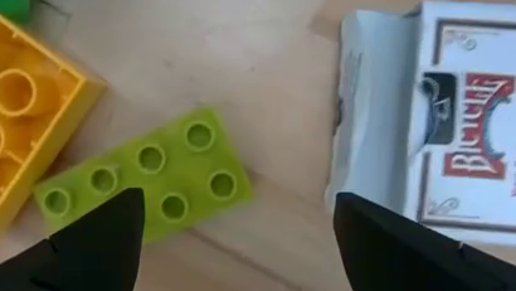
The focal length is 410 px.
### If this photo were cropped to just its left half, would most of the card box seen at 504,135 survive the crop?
No

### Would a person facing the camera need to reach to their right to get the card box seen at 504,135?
No

